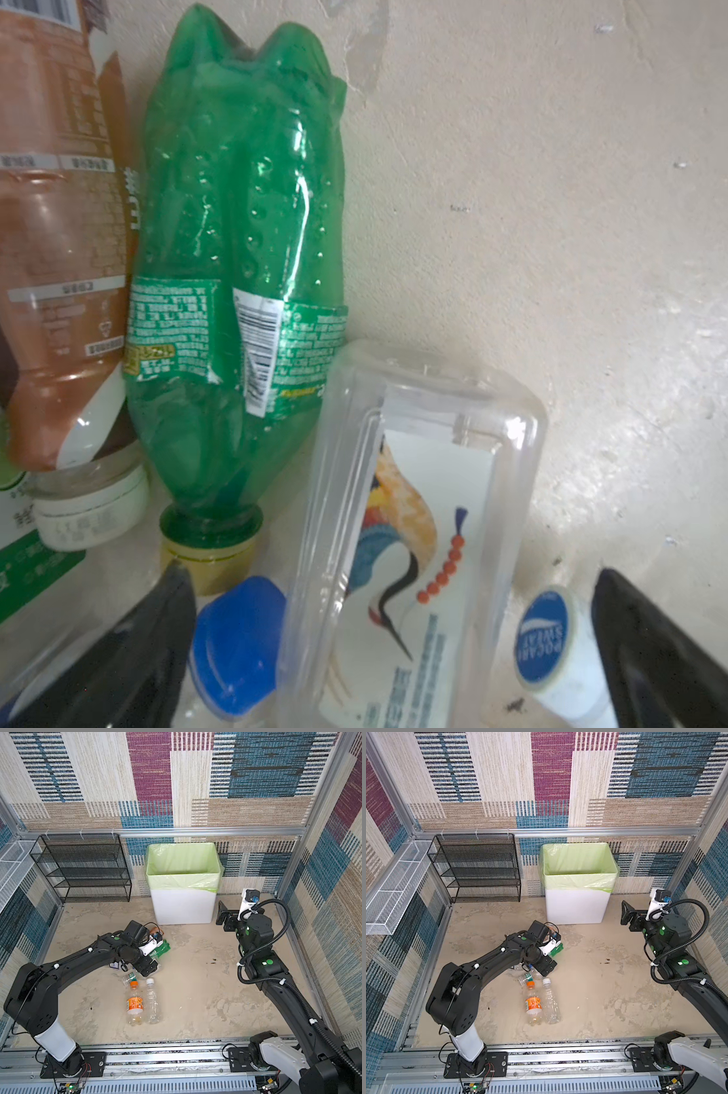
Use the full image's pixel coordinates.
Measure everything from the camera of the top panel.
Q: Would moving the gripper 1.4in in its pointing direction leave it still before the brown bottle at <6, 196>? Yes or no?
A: yes
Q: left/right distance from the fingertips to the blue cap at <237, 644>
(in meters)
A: 0.043m to the left
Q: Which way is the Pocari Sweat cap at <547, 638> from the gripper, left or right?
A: right
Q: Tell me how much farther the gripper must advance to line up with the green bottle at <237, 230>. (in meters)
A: 0.059m
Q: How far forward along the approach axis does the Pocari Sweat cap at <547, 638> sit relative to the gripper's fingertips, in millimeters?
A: 17mm
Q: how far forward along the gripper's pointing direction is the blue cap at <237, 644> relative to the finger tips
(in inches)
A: 0.6in
